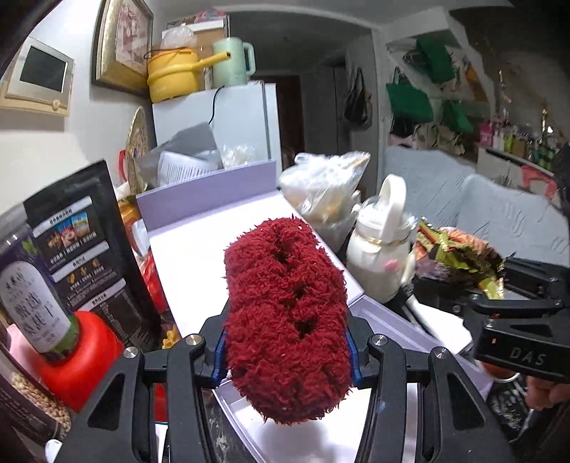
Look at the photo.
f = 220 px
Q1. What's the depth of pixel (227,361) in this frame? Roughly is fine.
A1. Pixel (227,361) is at a depth of 7 cm.

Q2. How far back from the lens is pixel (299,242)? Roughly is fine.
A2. Pixel (299,242) appears at a camera distance of 10 cm.

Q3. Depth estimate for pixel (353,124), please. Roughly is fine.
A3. From the lens, pixel (353,124) is about 201 cm away.

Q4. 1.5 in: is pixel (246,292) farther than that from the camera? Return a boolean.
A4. True

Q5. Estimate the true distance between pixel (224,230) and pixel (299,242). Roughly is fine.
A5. distance from pixel (224,230) to pixel (299,242) is roughly 21 cm

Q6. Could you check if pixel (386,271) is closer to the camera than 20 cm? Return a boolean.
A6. False

